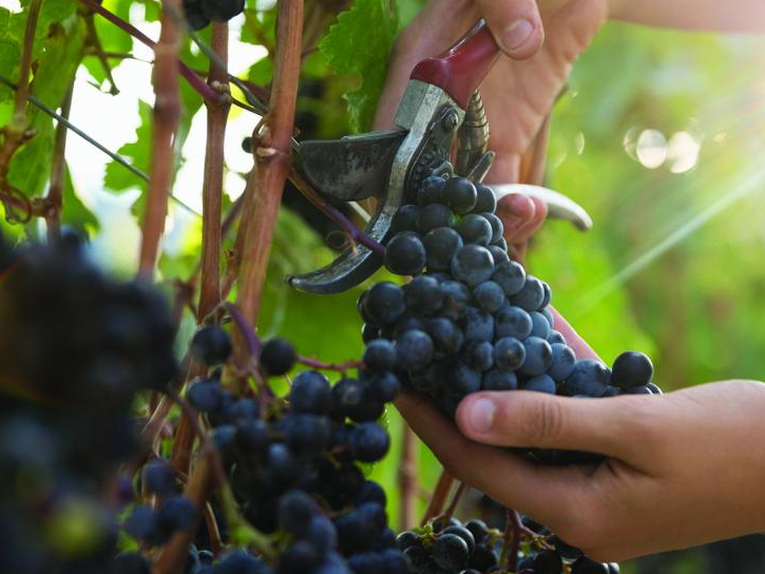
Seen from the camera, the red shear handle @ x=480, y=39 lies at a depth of 69.0cm.
